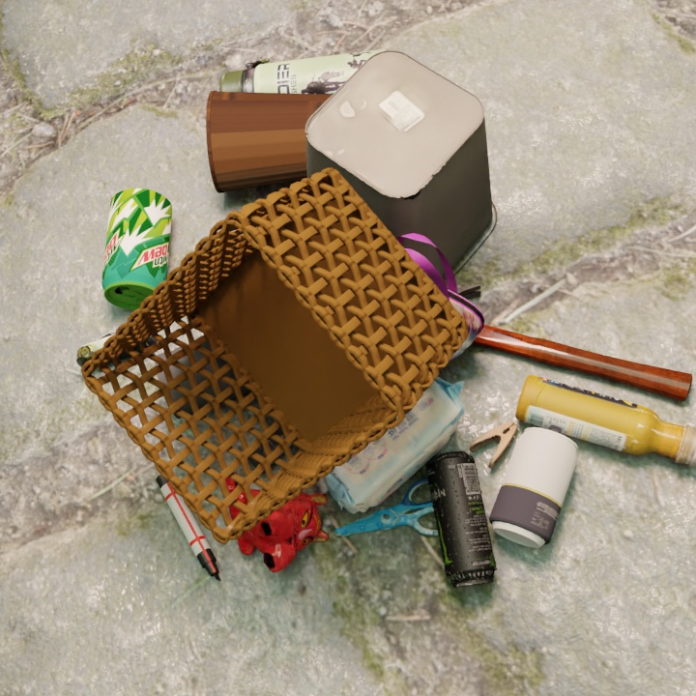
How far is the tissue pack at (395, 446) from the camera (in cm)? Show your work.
Edge pixels: (333, 499), (462, 385)
Real span parallel to the image plane: about 18.7 cm
Span in pixels = sqrt((462 - 333)^2 + (499 - 385)^2) = 172 px
Focal length: about 890 px
Distance = focal length * real span / span in pixels = 890 * 18.7 / 172 = 96.8 cm
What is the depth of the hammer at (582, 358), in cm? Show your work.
Edge pixels: (477, 337), (690, 389)
Real span parallel to the image plane: about 24.9 cm
Span in pixels = sqrt((690 - 477)^2 + (389 - 337)^2) = 219 px
Distance = focal length * real span / span in pixels = 890 * 24.9 / 219 = 101.2 cm
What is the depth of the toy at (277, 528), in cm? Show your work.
Edge pixels: (243, 554), (326, 497)
Real span parallel to the image plane: about 11.4 cm
Span in pixels = sqrt((326 - 243)^2 + (554 - 497)^2) = 101 px
Distance = focal length * real span / span in pixels = 890 * 11.4 / 101 = 100.5 cm
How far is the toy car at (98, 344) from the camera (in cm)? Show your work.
Edge pixels: (76, 360), (155, 340)
Real span parallel to the image plane: about 10.4 cm
Span in pixels = sqrt((155 - 76)^2 + (360 - 340)^2) = 81 px
Distance = focal length * real span / span in pixels = 890 * 10.4 / 81 = 114.3 cm
